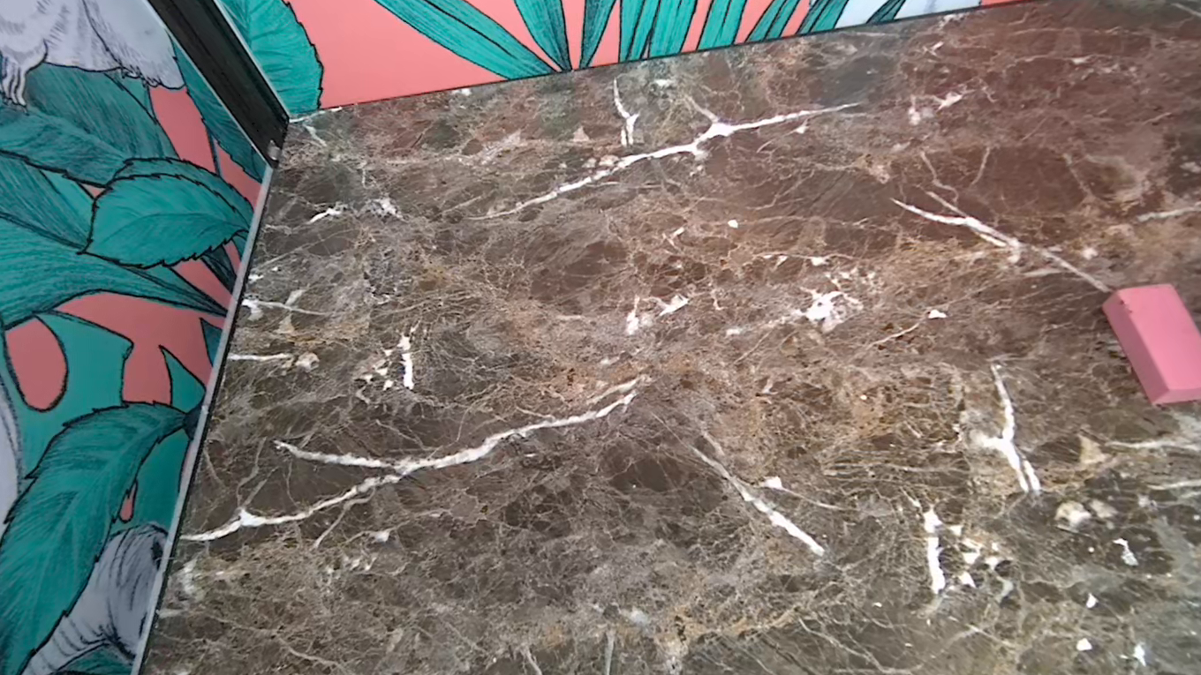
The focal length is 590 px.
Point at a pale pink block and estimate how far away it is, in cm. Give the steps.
Position in the image: (1173, 361)
Opposite edges: (1130, 288), (1194, 399)
Apparent size = √((1194 − 1130)² + (399 − 288)²) = 128 px
True size ≈ 6.4 cm
Distance from the camera = focal length × true size ÷ apparent size = 590 × 6.4 ÷ 128 = 29.5 cm
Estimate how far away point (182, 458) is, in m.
0.427
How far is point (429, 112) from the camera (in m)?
0.492
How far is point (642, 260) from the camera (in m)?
0.398
